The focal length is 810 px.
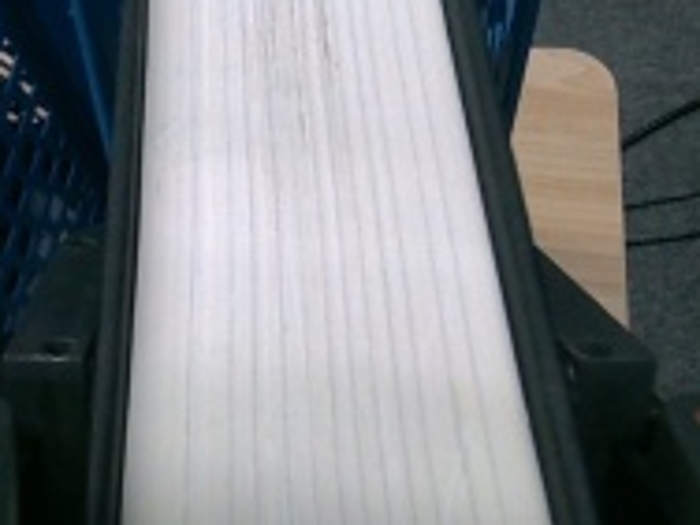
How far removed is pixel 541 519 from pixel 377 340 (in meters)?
0.020

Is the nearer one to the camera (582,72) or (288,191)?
(288,191)

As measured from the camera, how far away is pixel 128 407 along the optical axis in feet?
0.228

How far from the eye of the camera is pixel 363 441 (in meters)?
0.071

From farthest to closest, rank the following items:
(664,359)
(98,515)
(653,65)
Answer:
(653,65) → (664,359) → (98,515)

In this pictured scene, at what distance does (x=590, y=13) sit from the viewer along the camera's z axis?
1211 millimetres

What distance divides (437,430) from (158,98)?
44 mm

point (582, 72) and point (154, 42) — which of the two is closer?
point (154, 42)

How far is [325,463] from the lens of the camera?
0.069 metres

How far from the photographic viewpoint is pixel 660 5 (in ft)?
3.980

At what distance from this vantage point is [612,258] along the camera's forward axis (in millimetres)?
392

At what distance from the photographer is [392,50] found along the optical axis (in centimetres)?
8.9

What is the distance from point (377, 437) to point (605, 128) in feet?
1.239

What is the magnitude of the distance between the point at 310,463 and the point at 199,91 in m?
0.040

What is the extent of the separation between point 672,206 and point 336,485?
3.601 feet

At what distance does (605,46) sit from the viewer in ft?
3.895

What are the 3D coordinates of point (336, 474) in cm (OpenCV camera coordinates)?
(-0.1, 1.8, 6.9)

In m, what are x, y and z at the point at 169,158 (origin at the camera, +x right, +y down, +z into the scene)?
(-0.019, -0.011, 0.081)

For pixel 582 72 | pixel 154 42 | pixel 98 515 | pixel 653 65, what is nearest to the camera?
pixel 98 515

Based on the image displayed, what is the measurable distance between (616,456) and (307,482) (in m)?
0.031

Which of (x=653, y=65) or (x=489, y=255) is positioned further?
(x=653, y=65)

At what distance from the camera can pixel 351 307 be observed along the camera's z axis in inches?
3.00

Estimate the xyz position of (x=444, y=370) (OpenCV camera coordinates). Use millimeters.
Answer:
(8, 10, 75)
